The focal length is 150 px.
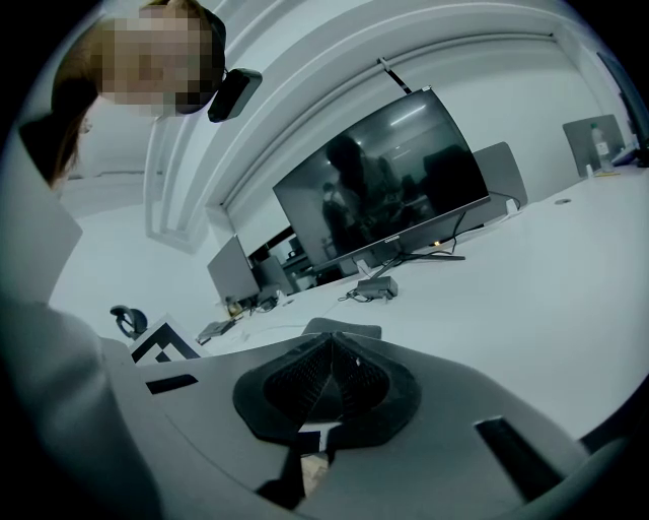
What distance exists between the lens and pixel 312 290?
73.3 cm

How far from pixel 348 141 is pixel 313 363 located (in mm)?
503

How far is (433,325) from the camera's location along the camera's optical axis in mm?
195

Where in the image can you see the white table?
(527, 274)

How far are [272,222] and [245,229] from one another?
0.35 m

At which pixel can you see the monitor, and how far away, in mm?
(385, 183), 380 mm

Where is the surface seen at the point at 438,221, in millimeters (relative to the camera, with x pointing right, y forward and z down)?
(289, 358, -102)

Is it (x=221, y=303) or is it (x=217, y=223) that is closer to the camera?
(x=221, y=303)

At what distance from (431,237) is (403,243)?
4.09 inches

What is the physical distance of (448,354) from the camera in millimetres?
138

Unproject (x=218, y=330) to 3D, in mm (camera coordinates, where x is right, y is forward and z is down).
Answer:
(-626, 695, 392)

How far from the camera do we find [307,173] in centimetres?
45.4

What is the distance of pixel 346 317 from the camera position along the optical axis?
13.87 inches

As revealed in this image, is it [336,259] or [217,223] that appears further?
[217,223]

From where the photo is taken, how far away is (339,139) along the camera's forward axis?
38.3 centimetres

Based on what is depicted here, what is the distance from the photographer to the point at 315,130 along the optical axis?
0.78 metres

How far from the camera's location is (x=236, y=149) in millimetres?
812

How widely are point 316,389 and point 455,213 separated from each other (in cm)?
46.9

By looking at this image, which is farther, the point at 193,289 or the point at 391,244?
the point at 193,289
